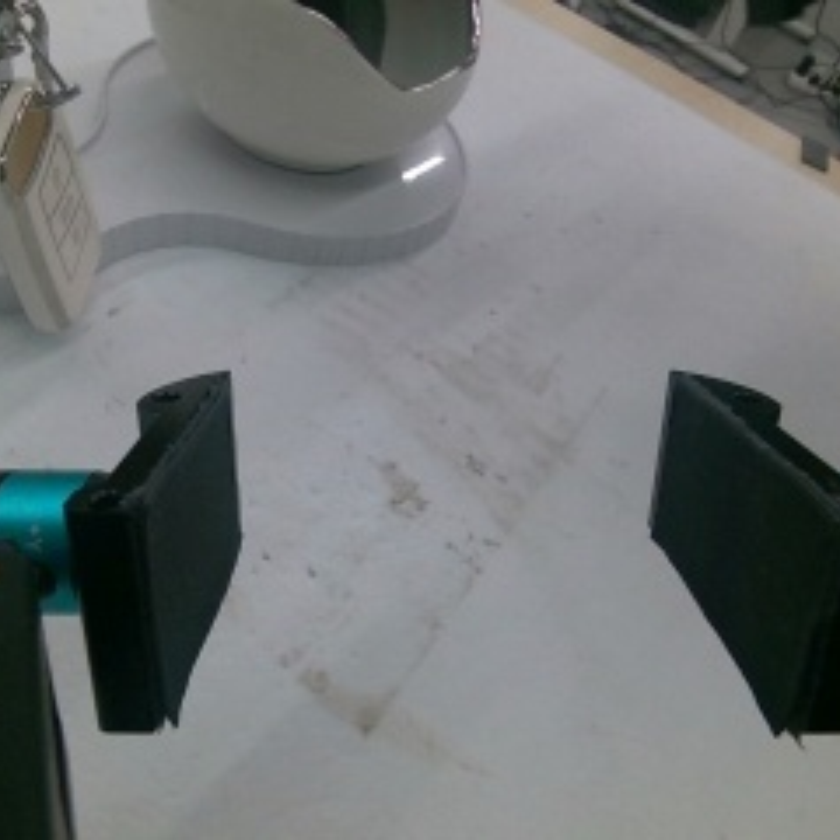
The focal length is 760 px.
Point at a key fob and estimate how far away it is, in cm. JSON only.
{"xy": [40, 208], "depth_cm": 22.0}
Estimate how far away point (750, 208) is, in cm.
44.9
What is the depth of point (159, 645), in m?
0.080
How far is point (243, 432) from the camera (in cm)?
25.0
